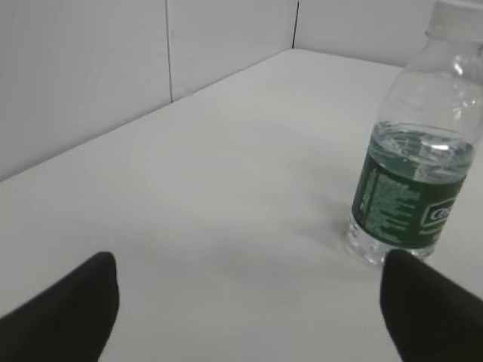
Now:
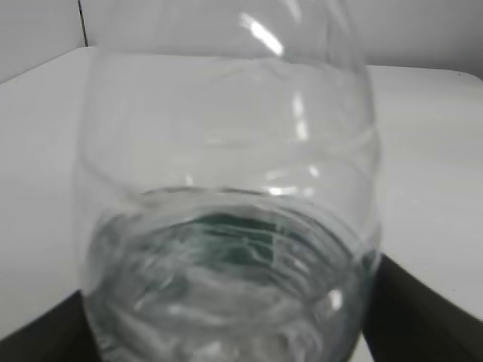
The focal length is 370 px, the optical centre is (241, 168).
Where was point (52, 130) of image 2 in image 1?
[282, 104]
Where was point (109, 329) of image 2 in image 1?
on the gripper
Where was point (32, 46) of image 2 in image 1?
[262, 46]
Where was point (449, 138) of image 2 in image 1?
out of view
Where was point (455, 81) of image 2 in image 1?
out of view
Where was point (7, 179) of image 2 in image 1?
[265, 128]
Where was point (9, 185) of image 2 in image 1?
[267, 130]
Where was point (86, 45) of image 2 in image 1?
[293, 47]
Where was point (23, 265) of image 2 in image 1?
[286, 168]
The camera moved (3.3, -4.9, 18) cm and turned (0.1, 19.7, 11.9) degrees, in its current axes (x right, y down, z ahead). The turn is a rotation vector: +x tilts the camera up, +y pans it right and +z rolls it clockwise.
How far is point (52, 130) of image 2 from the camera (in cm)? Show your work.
In image 1: (282, 104)
Lens distortion: small
Corrected for the turn = (282, 104) rotated by (-0.1, -19.7, -11.9) degrees = (139, 109)
Disparity in x = 139 − 52 = 87 px
Pixels from centre = 139 − 241 = -102 px
Depth = (focal length × move right − pixels from centre × move ahead) / disparity = (370 × 3.3 − (-102) × 18) / 87 = (1221 − (-1836)) / 87 = 3057 / 87 = 35.1 cm
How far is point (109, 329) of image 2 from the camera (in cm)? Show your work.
In image 1: it moves with the camera, so can't triangulate
Depth by eye ≈ 9.2 cm
